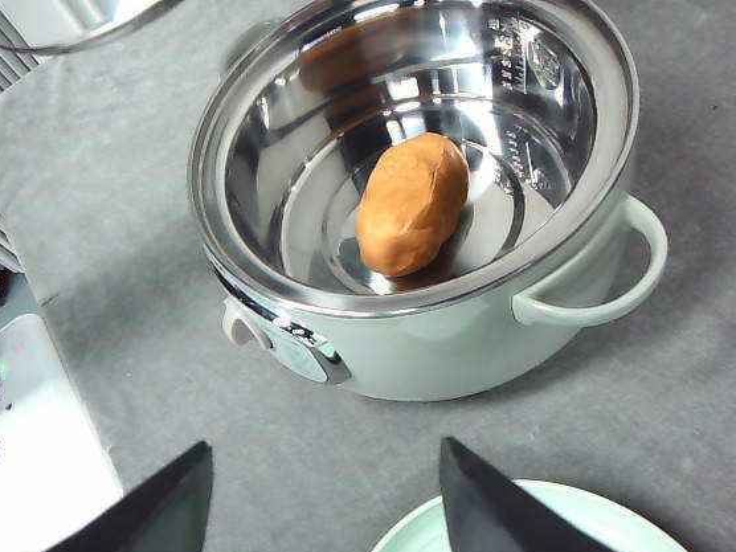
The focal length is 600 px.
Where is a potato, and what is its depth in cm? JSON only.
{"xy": [416, 191], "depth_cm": 33.6}
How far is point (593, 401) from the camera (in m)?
0.355
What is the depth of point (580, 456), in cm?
34.4
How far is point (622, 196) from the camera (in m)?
0.272
